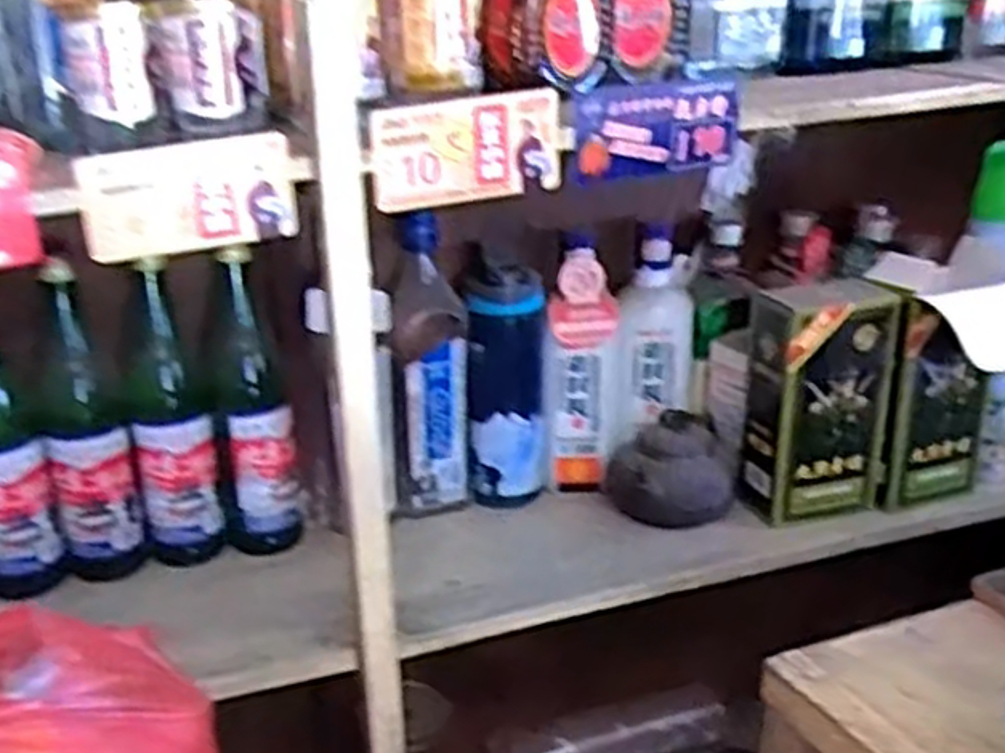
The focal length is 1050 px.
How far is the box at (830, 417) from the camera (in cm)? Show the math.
Edge pixels: (829, 279), (808, 519)
True span ≈ 19.7 cm
Span in the image = √((829 − 808)² + (519 − 279)²) = 241 px
Distance from the camera = focal length × true span ÷ span in the image = 1050 × 19.7 ÷ 241 = 85.8 cm
